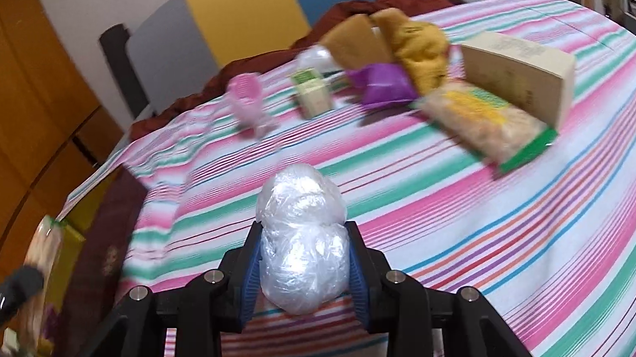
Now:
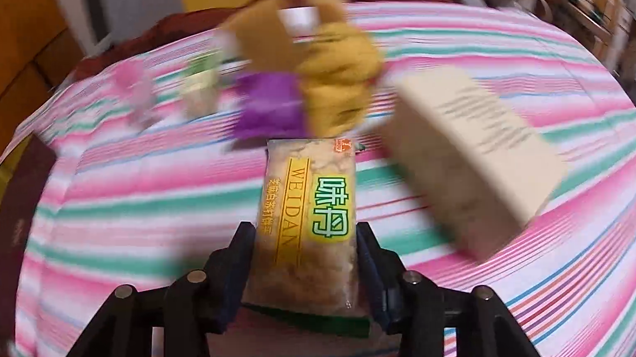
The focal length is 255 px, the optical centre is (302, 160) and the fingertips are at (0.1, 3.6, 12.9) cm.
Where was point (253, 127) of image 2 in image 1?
[380, 102]
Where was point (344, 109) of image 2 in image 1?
[437, 74]
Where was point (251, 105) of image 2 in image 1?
[374, 86]
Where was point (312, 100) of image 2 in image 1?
[417, 71]
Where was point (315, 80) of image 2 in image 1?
[411, 60]
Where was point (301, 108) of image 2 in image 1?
[411, 79]
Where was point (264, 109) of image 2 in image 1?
[385, 86]
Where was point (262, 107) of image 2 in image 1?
[383, 85]
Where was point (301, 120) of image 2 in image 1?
[414, 87]
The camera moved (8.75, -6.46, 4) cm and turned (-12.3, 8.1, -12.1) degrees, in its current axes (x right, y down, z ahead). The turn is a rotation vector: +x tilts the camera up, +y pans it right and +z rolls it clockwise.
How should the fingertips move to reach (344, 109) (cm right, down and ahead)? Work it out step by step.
Match in image 1: (437, 74)
Lens distortion: too large to triangulate
Depth by eye ≈ 16.1 cm
Right of the camera = (x − centre x) × depth ÷ focal length = (344 − 302) × 16.1 ÷ 255 = 2.7 cm
Down from the camera = (y − centre y) × depth ÷ focal length = (109 − 160) × 16.1 ÷ 255 = -3.2 cm
Offset = (right, down, depth) − fingertips = (2.7, -3.2, 16.1) − (0.1, 3.6, 12.9) = (2.6, -6.8, 3.2) cm
Between the fingers? no
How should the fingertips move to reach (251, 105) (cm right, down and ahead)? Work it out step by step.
Match in image 1: (374, 86)
Lens distortion: too large to triangulate
Depth by eye ≈ 15.9 cm
Right of the camera = (x − centre x) × depth ÷ focal length = (251 − 302) × 15.9 ÷ 255 = -3.2 cm
Down from the camera = (y − centre y) × depth ÷ focal length = (105 − 160) × 15.9 ÷ 255 = -3.4 cm
Offset = (right, down, depth) − fingertips = (-3.2, -3.4, 15.9) − (0.1, 3.6, 12.9) = (-3.3, -7.0, 3.0) cm
Between the fingers? no
